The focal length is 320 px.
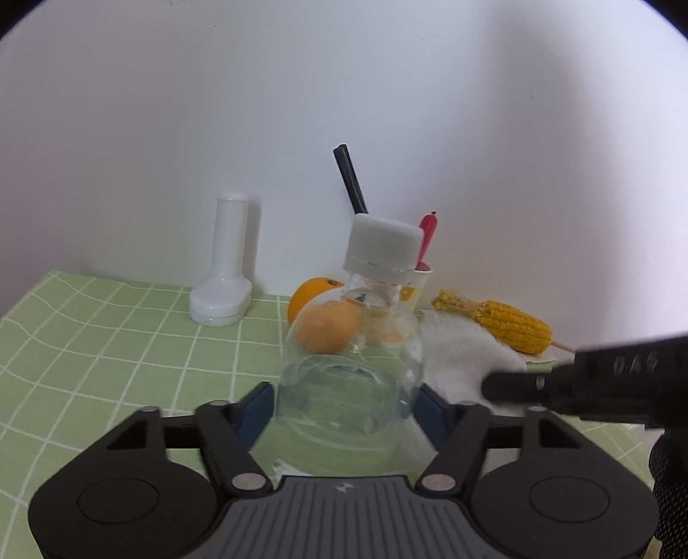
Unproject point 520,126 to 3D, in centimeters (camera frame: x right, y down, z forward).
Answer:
(24.1, -25.1, 33.9)

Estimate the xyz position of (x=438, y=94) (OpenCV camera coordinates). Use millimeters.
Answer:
(117, -266, 320)

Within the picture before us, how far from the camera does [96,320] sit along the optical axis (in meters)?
0.272

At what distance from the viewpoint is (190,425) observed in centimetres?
8.8

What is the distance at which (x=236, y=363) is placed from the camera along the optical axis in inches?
10.84

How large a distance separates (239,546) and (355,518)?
22 mm

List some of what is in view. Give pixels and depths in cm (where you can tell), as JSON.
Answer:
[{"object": "green checked tablecloth", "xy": [107, 344], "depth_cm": 24.5}, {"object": "white cap", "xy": [382, 247]}, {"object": "clear plastic bottle", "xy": [351, 369]}]

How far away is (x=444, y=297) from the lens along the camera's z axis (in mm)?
426

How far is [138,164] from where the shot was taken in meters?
0.329

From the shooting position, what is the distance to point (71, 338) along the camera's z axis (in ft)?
0.761

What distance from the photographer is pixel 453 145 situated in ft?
1.140

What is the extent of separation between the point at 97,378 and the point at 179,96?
0.340 m

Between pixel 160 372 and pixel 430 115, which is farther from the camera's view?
pixel 430 115

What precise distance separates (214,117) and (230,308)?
0.776 ft

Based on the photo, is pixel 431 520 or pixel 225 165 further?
pixel 225 165

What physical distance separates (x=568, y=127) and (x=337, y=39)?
1.140 ft

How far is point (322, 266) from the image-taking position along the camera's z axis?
0.408 metres

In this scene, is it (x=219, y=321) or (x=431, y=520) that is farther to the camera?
(x=219, y=321)
